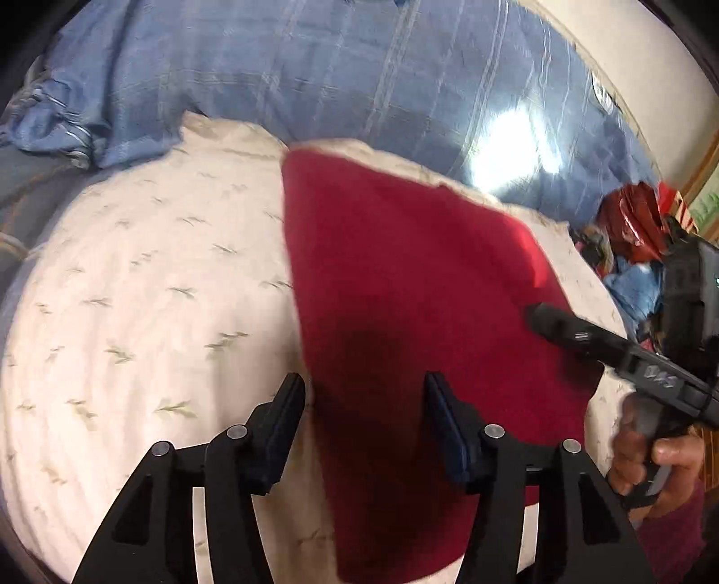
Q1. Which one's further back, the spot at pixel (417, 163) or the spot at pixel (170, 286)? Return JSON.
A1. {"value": "spot at pixel (417, 163)"}

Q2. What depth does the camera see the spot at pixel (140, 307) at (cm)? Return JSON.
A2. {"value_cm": 13.3}

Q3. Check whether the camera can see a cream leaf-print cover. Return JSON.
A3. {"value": true}

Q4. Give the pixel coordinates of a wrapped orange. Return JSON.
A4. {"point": null}

